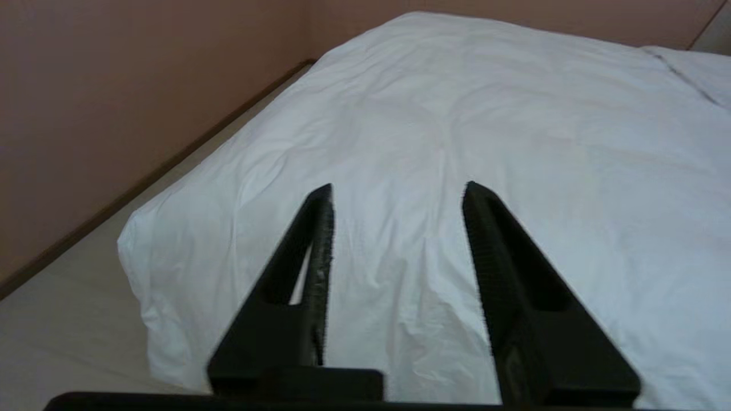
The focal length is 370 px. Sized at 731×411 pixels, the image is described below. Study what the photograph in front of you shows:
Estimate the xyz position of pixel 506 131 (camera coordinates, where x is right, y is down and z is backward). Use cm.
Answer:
(31.2, -18.0, -84.7)

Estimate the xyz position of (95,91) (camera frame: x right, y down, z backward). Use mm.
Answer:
(-891, -383, -1181)

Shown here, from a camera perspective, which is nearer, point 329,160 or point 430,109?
point 329,160

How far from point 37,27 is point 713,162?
1737 millimetres

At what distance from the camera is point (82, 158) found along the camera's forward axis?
1193 mm

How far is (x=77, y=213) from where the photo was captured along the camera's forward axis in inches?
48.30

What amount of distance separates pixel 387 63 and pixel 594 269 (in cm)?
82.3

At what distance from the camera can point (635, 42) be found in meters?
2.254

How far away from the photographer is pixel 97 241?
4.038ft

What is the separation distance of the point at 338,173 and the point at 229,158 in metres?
0.209

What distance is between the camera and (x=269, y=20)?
209.8cm

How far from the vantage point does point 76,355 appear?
0.937 m

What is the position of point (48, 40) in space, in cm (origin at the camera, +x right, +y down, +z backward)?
(-89.6, -47.1, -101.7)

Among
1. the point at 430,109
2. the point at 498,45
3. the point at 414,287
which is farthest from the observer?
the point at 498,45

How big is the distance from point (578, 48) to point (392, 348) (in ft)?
5.093

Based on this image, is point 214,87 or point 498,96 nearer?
point 498,96

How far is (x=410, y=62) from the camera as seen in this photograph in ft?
3.733

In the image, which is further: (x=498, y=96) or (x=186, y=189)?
(x=498, y=96)

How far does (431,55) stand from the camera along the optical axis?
1224mm

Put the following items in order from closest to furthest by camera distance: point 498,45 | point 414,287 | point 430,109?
point 414,287 < point 430,109 < point 498,45

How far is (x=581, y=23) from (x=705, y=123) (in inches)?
60.95

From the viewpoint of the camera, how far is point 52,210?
3.738 feet

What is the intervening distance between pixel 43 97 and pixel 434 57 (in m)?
1.169
